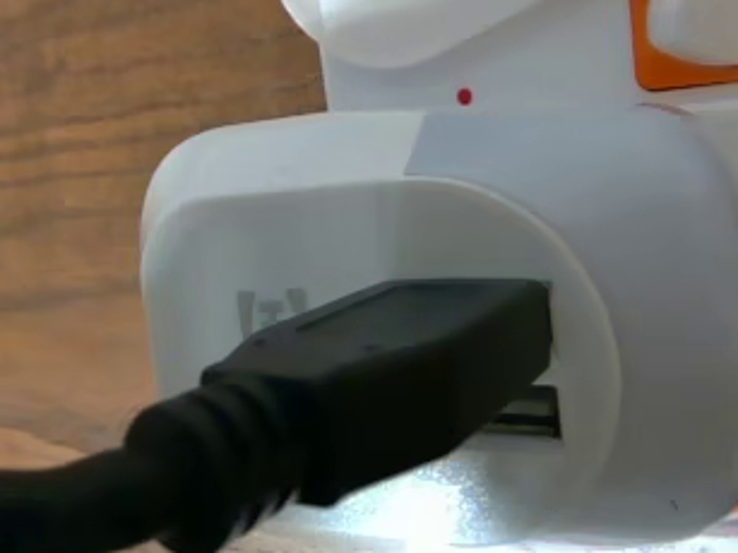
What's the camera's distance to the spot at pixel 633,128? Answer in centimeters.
7.3 centimeters
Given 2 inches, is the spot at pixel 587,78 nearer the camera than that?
No
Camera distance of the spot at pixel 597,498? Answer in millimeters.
76 millimeters
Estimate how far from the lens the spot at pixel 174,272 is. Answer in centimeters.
8.9 centimeters
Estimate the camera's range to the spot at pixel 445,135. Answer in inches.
3.0 inches
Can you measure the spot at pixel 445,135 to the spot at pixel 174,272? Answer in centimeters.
3.5 centimeters
